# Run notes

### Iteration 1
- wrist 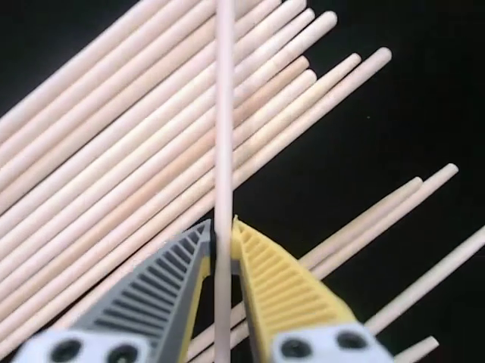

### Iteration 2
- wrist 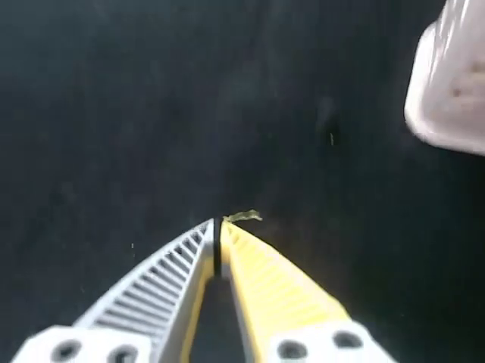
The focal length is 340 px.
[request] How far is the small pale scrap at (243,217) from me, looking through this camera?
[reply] 172 millimetres.
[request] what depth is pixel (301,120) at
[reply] 187 millimetres.
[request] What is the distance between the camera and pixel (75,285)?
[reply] 175 millimetres.
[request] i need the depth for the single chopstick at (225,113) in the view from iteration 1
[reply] 118 millimetres.
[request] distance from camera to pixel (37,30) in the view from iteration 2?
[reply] 254 millimetres.
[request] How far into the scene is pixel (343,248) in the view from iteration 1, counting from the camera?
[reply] 134 millimetres.
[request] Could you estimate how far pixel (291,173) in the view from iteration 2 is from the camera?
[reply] 176 millimetres.
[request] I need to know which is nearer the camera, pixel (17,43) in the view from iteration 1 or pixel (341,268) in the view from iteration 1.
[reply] Pixel (17,43) in the view from iteration 1.
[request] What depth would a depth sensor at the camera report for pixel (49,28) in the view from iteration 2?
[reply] 253 millimetres.
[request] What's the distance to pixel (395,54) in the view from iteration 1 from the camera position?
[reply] 126 millimetres.
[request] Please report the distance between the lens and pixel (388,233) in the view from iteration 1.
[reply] 136 millimetres.
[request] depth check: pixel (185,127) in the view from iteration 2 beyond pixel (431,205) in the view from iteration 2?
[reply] Yes.
